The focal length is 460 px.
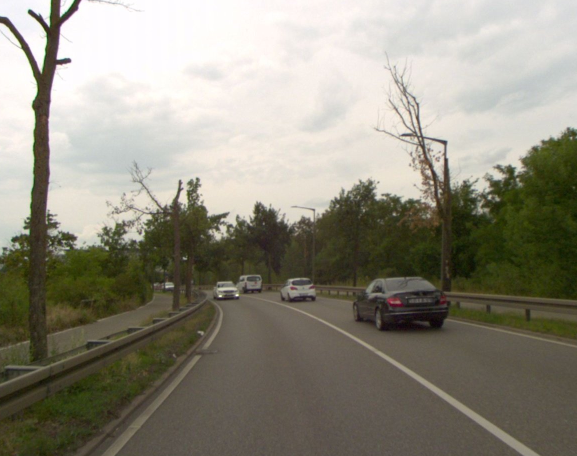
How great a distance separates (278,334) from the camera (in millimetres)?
13192

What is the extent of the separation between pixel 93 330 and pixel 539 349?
42.0 feet

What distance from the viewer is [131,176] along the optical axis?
18.5 m

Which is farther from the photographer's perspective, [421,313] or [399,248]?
[399,248]

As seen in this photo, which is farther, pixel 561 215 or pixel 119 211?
pixel 561 215

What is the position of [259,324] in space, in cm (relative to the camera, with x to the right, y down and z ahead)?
(-104, 358, 1646)

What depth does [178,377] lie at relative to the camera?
7870 mm

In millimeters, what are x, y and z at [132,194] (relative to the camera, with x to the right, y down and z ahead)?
(-5959, -1211, 17769)

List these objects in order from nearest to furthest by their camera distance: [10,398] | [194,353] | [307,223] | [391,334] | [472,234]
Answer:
[10,398] < [194,353] < [391,334] < [472,234] < [307,223]

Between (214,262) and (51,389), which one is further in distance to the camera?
(214,262)

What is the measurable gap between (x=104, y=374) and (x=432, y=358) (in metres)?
6.94

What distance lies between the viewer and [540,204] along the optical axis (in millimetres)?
18779

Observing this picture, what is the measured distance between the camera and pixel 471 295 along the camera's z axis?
94.9ft

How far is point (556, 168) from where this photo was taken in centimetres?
1852

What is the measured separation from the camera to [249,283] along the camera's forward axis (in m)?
46.0

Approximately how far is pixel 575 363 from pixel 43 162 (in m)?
9.51

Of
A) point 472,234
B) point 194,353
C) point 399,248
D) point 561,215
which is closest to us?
point 194,353

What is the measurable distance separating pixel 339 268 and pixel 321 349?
48468mm

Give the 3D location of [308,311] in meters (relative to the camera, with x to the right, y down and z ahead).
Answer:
(1.13, 4.67, 24.69)

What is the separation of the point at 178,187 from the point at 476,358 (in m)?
12.0

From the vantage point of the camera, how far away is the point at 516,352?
384 inches

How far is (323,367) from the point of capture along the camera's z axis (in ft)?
30.5

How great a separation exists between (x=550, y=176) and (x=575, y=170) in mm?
928
